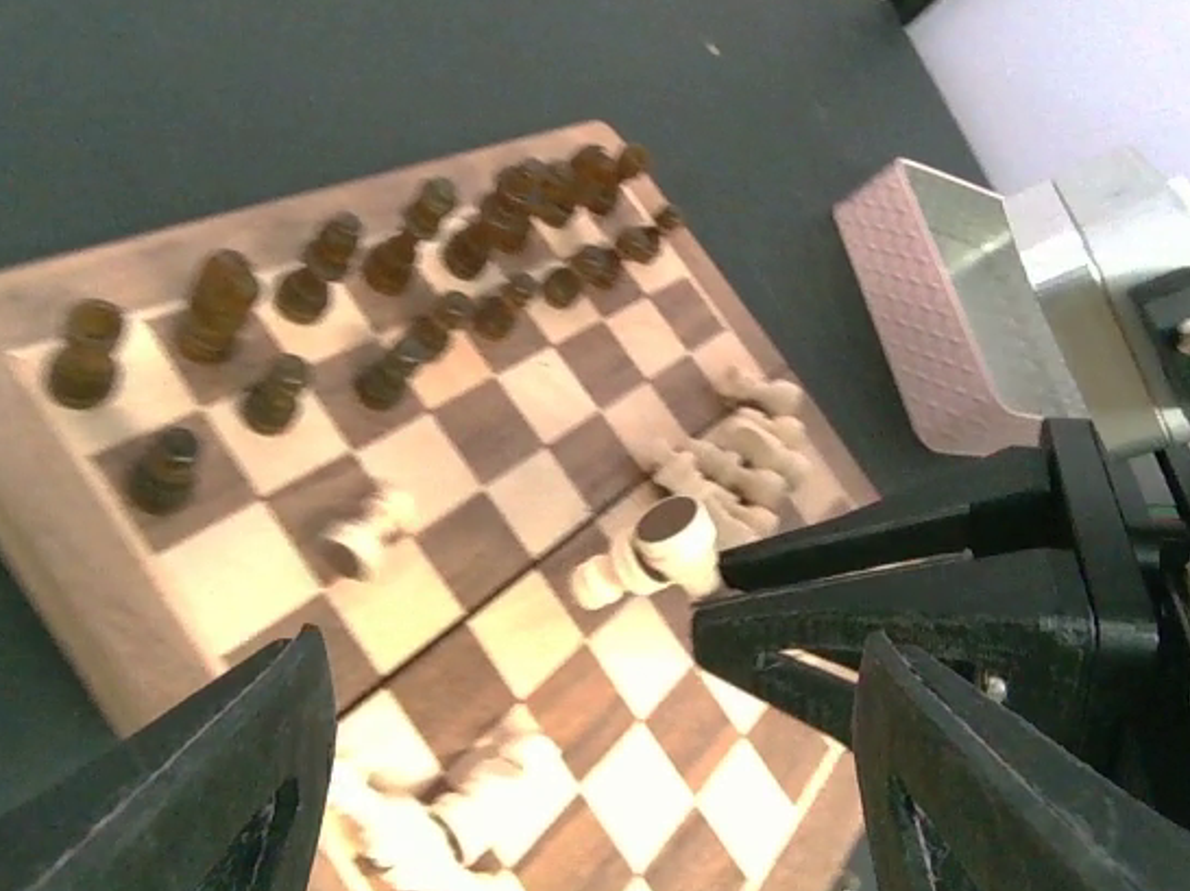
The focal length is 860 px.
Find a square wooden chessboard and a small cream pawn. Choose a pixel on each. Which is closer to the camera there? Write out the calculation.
Square wooden chessboard: at (683, 796), depth ≈ 26.3 cm
Small cream pawn: at (362, 539), depth ≈ 23.5 cm
Comparison: 23.5 < 26.3
Closer: small cream pawn
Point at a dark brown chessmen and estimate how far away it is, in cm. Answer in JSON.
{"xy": [81, 375], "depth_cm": 20.6}
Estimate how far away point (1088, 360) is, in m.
0.129
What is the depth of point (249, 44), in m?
0.332
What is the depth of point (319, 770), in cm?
9.2
